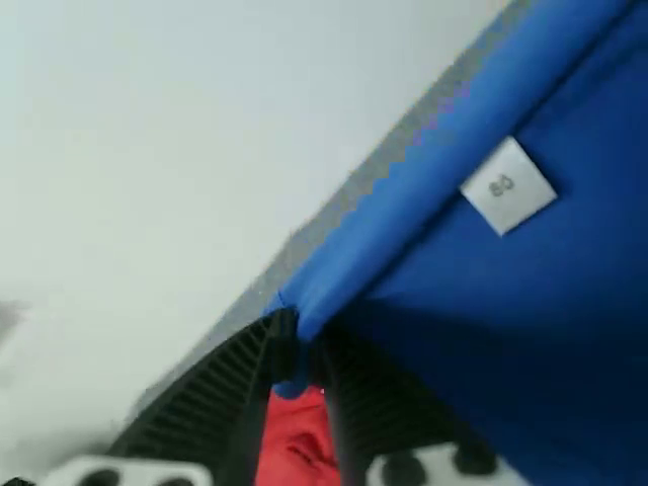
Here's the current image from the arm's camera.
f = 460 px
Looking through the camera, the spot at (47, 34) is about 38.7 cm away.
From the camera's viewpoint, the closer of the spot at (108, 321) and the spot at (55, 237) is the spot at (55, 237).
The spot at (41, 157) and the spot at (55, 237) are 9.2 cm apart.
From the look of it, the spot at (41, 157) is 44.6 cm from the camera.
